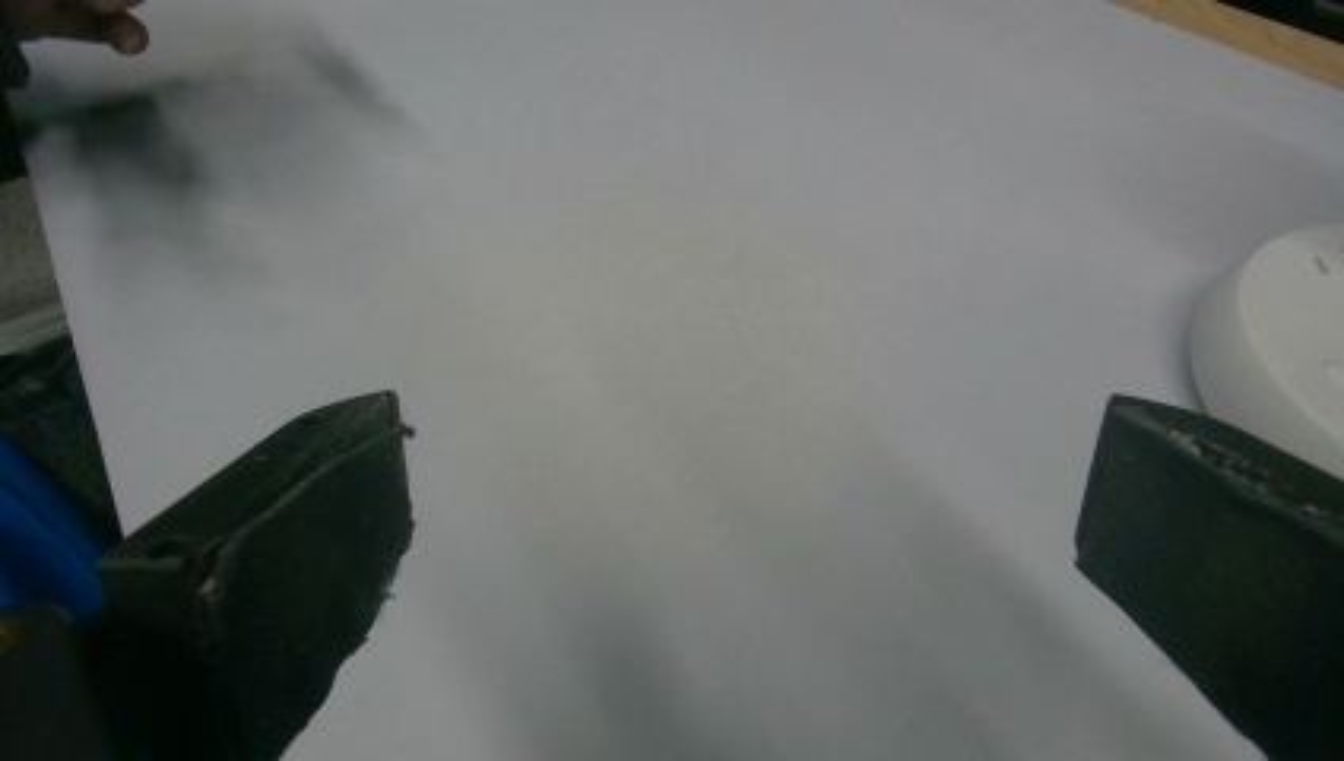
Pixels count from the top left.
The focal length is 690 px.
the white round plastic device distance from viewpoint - 0.189 m
